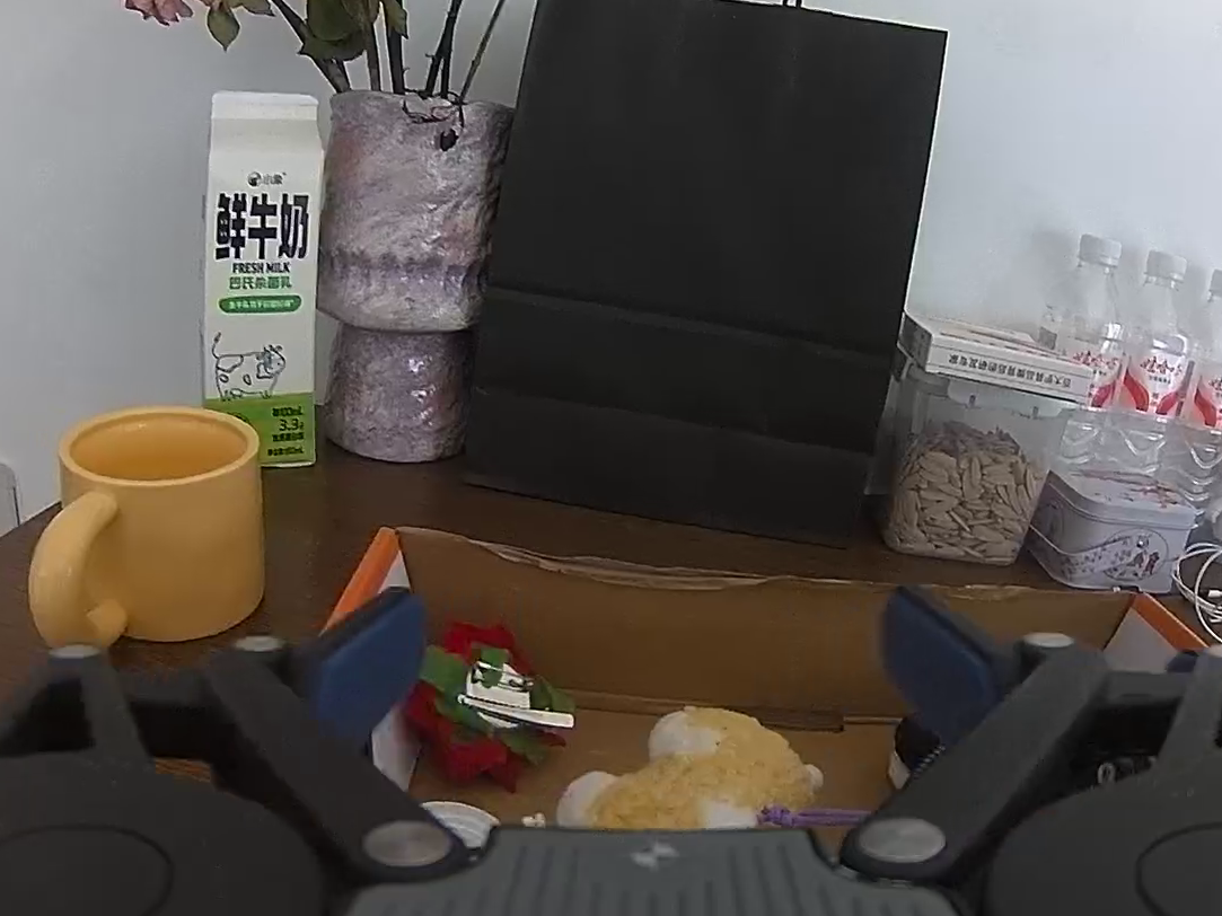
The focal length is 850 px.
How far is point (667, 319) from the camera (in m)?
0.508
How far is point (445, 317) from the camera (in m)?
0.518
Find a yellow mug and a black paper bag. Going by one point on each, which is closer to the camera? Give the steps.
Yellow mug: at (156, 545), depth ≈ 29.3 cm
Black paper bag: at (714, 168), depth ≈ 48.8 cm
Comparison: 29.3 < 48.8
Closer to the camera: yellow mug
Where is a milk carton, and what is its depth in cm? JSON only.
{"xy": [263, 204], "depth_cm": 45.3}
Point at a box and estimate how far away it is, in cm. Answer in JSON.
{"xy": [633, 642], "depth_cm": 31.9}
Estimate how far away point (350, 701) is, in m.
0.111
